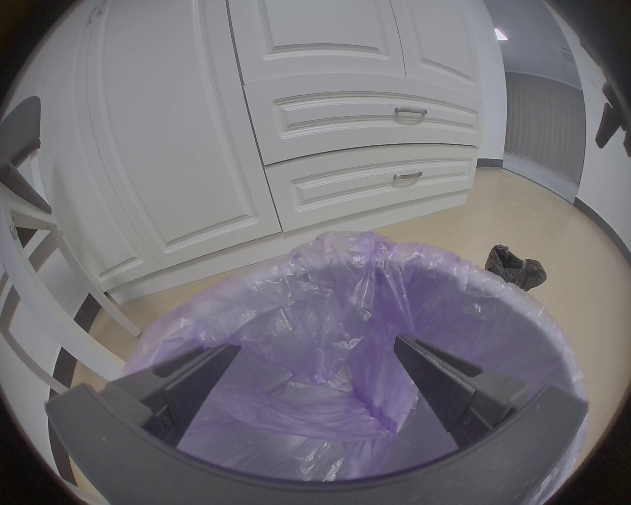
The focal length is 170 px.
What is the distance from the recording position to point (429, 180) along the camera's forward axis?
0.48m

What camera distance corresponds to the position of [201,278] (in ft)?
1.61

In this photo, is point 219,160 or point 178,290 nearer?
point 219,160

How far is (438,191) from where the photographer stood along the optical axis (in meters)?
0.51

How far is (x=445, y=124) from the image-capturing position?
36.0cm

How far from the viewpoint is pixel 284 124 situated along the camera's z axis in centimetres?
30.7

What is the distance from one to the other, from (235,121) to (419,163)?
0.51 m

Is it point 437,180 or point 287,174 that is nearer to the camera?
point 287,174

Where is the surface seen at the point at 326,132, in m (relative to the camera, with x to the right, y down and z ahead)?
(0.026, -0.272, 0.334)

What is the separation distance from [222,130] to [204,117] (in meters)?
0.05

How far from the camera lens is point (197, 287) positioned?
466mm

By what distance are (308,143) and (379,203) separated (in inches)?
10.72

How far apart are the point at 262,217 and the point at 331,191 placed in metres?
0.19

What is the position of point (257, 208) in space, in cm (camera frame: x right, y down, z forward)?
(-14.4, -11.1, 40.6)

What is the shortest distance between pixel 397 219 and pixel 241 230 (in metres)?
0.50

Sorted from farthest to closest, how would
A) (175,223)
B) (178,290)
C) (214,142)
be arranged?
(178,290) → (175,223) → (214,142)

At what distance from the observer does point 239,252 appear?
0.47 metres

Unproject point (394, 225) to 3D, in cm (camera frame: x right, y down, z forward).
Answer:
(27.4, -9.6, 55.0)

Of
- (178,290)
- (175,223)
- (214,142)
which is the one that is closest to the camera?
(214,142)

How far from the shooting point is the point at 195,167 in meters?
0.31

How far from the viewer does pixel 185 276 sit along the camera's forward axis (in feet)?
1.54

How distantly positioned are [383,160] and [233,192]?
394 millimetres

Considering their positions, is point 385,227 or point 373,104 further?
point 385,227
